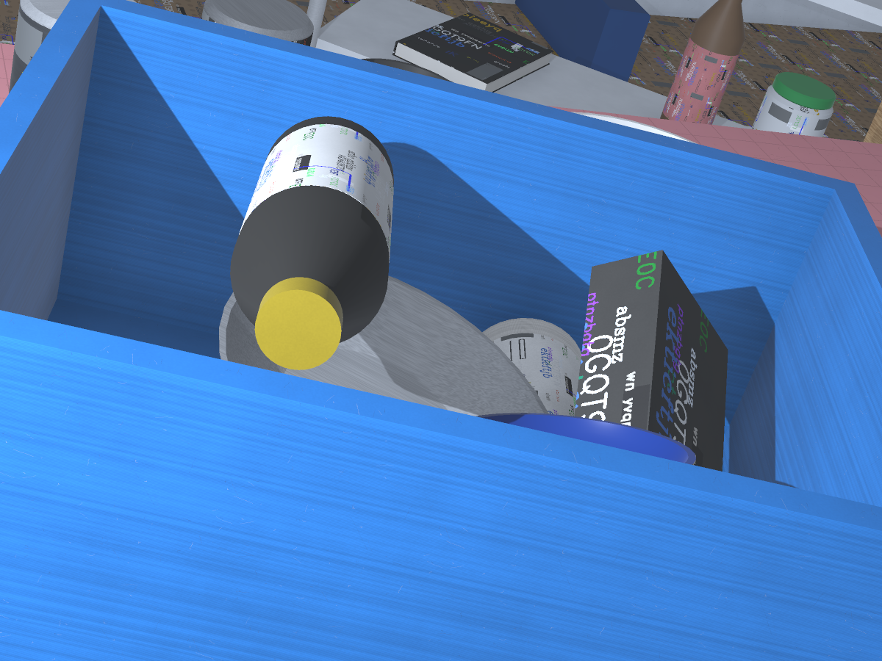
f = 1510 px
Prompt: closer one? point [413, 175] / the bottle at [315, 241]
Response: The bottle at [315, 241]

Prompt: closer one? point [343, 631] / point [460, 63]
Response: Point [343, 631]

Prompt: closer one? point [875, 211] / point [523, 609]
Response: Point [523, 609]

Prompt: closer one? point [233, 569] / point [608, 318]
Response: Point [233, 569]

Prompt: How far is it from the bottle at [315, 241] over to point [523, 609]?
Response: 152 mm

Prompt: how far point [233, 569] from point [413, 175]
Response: 292 mm

